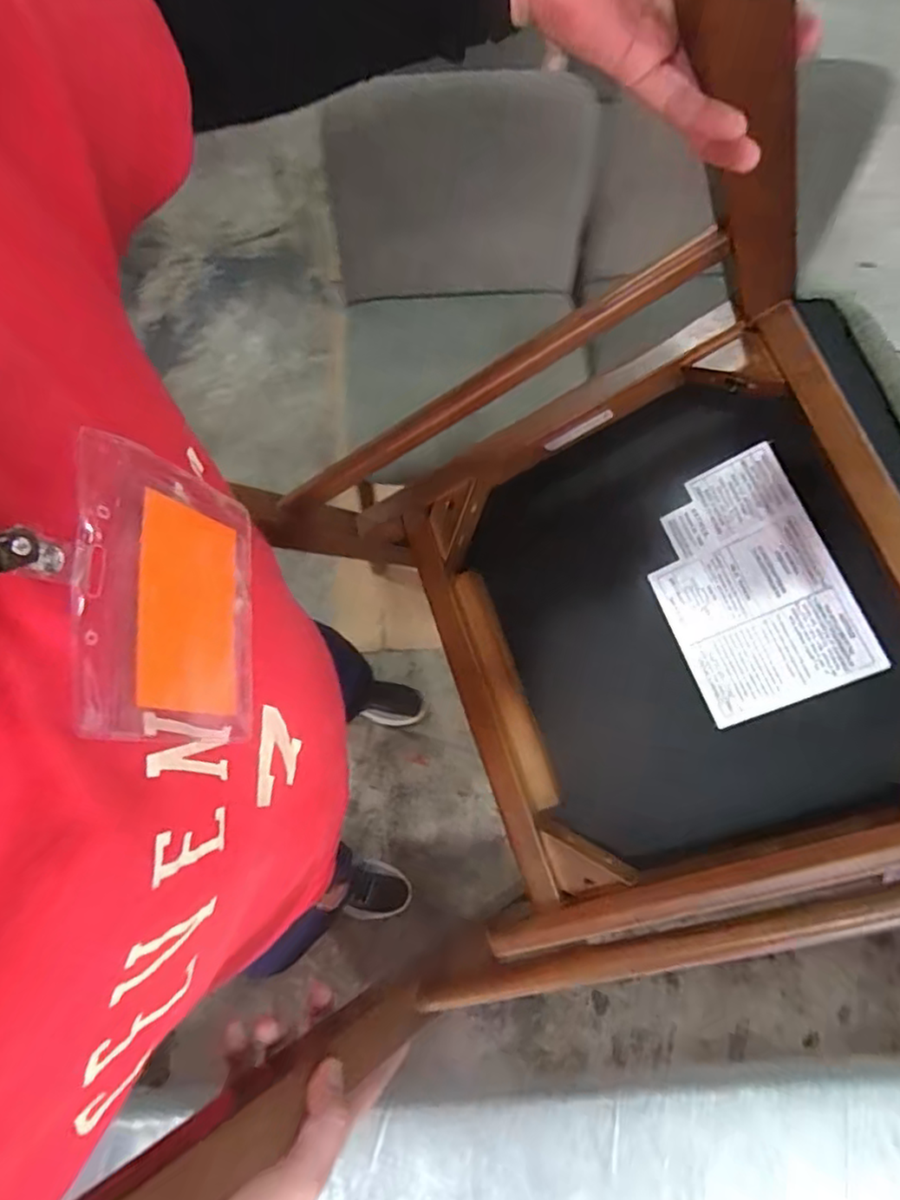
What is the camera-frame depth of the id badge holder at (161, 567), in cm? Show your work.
Edge pixels: (123, 438), (127, 740)
Real span across the view: about 11.0 cm
Span in the image = sqrt((127 - 123)^2 + (740 - 438)^2) = 302 px
Focal length: about 650 px
Depth = focal length * real span / span in the image = 650 * 11.0 / 302 = 23.7 cm
